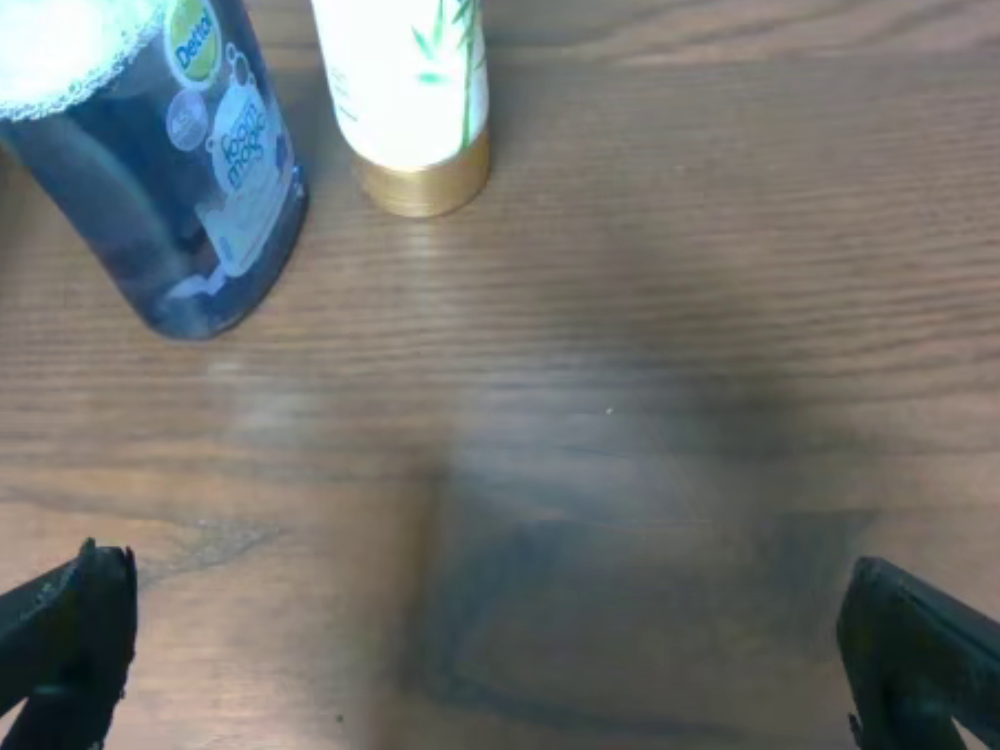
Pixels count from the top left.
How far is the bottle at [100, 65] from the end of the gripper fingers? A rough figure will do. 137mm
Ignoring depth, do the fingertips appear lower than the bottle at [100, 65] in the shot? yes
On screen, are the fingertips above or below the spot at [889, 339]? below
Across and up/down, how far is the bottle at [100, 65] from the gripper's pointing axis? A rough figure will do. left 82mm / up 63mm
